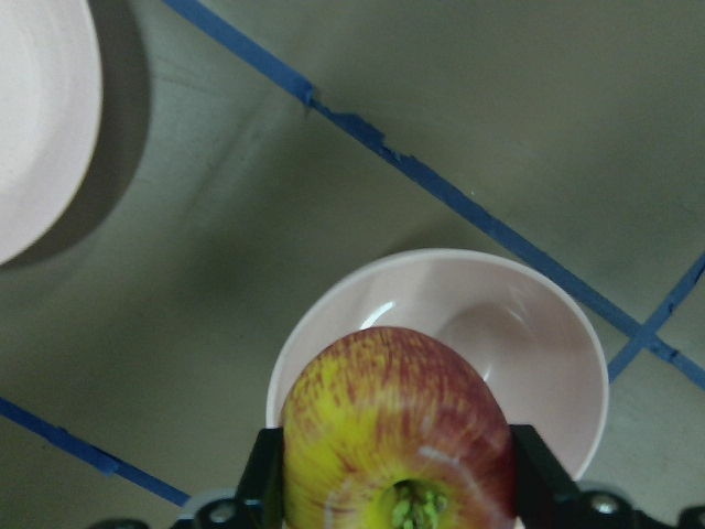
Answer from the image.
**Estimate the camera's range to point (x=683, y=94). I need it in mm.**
254 millimeters

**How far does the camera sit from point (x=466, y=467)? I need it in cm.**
13.0 centimeters

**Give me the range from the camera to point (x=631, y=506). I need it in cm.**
10.8 centimeters

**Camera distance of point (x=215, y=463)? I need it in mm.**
298 millimeters

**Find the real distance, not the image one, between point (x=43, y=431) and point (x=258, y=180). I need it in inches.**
7.4 inches

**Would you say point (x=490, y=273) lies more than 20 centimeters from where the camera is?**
yes

